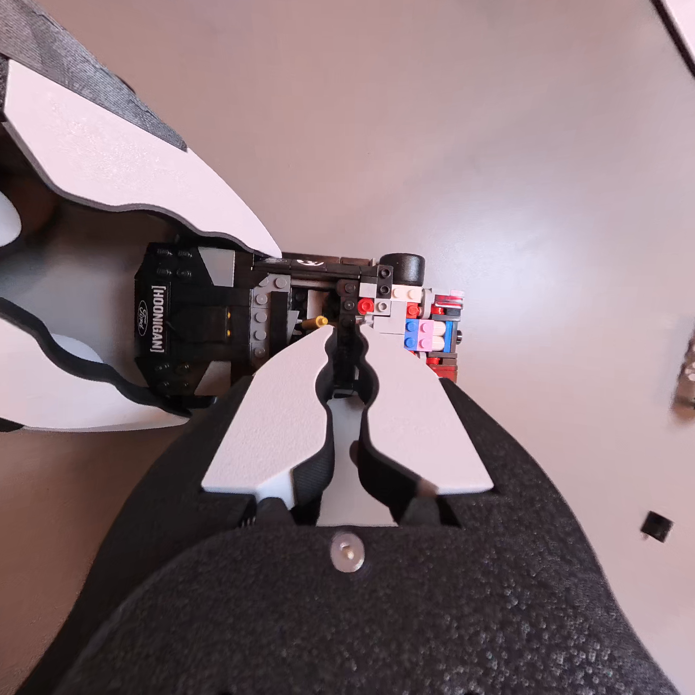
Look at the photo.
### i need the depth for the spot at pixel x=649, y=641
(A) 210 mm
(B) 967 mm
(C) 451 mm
A

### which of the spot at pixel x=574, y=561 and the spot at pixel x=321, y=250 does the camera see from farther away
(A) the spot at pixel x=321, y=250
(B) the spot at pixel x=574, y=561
A

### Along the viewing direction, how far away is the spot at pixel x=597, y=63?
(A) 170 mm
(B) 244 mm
A

